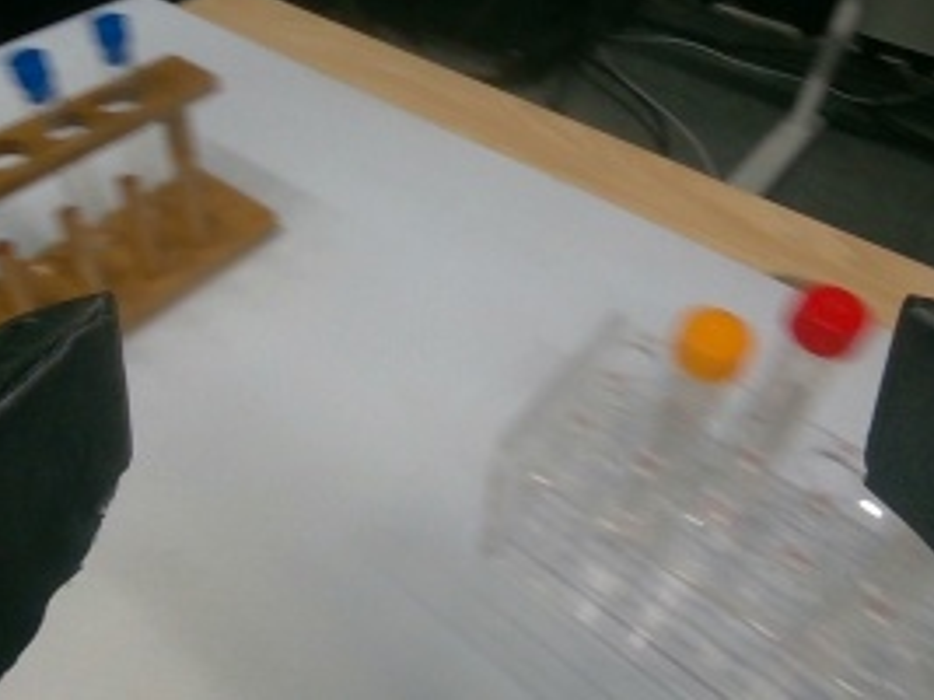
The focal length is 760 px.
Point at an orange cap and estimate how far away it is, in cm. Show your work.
Position in the image: (715, 341)
Edges: (679, 329), (748, 363)
Apparent span = sqrt((748 - 679)**2 + (363 - 329)**2) = 77 px
True span ~ 2.0 cm
Distance from the camera = focal length * true span / apparent span = 760 * 2.0 / 77 = 19.7 cm
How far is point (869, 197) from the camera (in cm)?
151.0
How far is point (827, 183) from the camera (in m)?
1.537
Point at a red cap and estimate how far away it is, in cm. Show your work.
Position in the image: (830, 320)
Edges: (813, 353), (844, 290)
Apparent span = sqrt((844 - 813)**2 + (353 - 290)**2) = 70 px
True span ~ 2.0 cm
Distance from the camera = focal length * true span / apparent span = 760 * 2.0 / 70 = 21.7 cm
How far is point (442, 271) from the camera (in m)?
0.403
